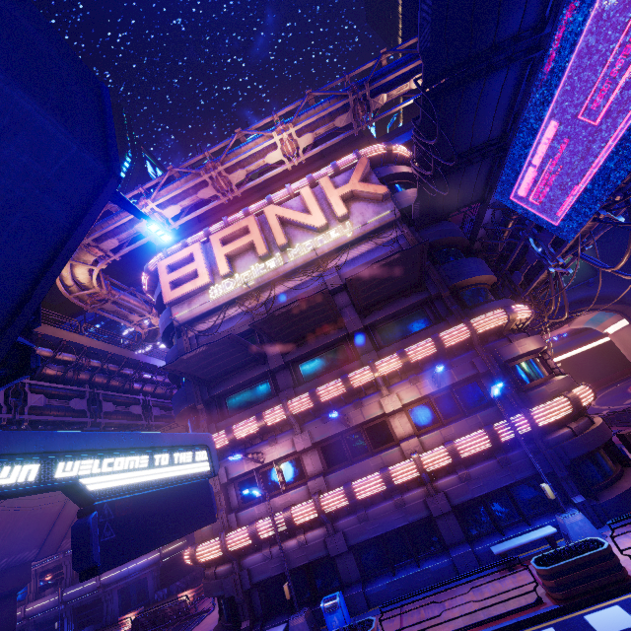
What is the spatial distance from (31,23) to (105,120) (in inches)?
53.3

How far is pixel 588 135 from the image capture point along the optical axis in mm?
11383

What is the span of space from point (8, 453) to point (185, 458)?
299cm

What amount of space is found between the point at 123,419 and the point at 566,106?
3174cm

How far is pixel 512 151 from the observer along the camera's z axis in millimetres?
14250

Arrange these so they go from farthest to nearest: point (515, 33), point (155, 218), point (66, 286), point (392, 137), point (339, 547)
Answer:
1. point (392, 137)
2. point (66, 286)
3. point (155, 218)
4. point (339, 547)
5. point (515, 33)

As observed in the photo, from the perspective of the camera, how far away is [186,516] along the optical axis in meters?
5.24

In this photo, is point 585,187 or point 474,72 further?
point 585,187

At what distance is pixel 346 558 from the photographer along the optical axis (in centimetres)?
1466

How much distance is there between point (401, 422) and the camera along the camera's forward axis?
52.6 ft

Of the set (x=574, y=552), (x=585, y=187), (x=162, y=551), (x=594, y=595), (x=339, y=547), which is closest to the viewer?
(x=594, y=595)

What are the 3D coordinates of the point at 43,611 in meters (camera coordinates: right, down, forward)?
(-29.41, 32.07, 34.16)

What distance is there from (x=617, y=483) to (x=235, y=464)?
17.7 meters

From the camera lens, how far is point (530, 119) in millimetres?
12602

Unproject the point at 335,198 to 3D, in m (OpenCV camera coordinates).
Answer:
(1.24, -7.16, 19.33)

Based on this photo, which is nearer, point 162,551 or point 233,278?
point 233,278

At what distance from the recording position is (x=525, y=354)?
15797 millimetres

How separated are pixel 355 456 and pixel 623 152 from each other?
53.9 ft

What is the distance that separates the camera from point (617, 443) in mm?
22234

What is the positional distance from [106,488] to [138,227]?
68.8 ft

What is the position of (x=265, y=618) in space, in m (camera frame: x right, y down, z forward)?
(-2.33, 14.19, 14.77)

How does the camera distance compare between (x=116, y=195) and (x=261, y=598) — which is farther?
(x=261, y=598)

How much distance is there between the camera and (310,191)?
65.8 ft
